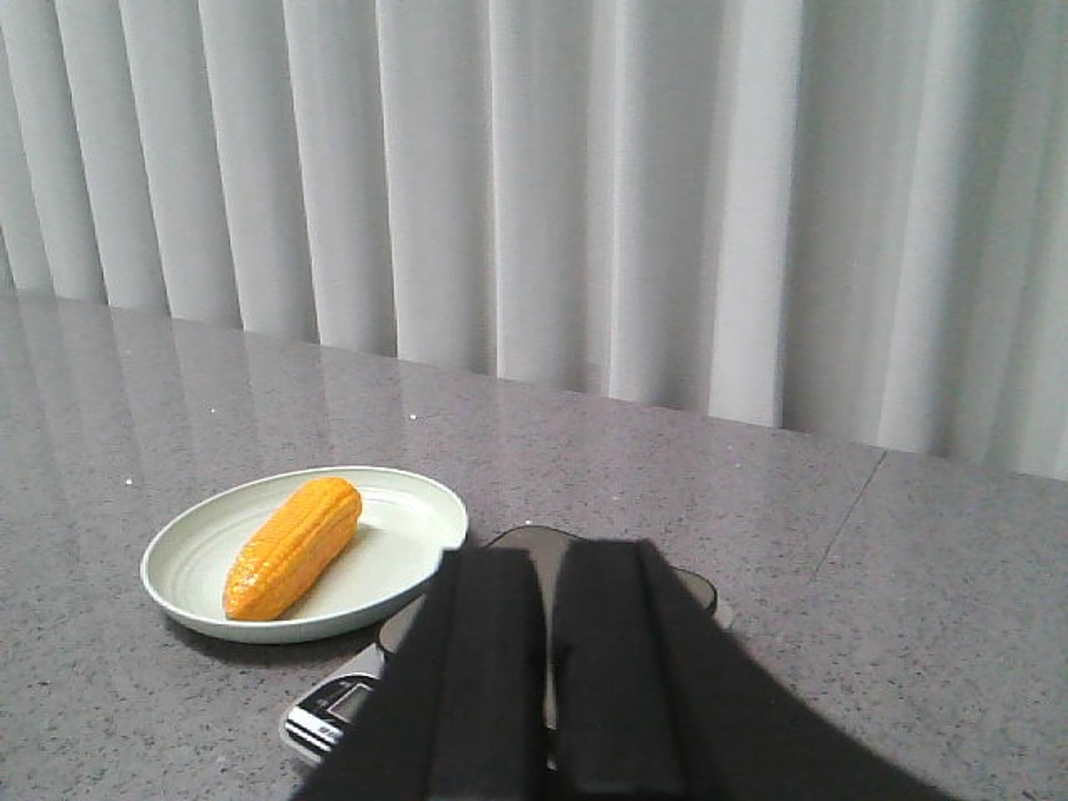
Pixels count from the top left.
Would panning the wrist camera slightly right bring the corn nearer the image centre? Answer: no
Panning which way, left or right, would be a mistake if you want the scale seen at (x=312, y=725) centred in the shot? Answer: right
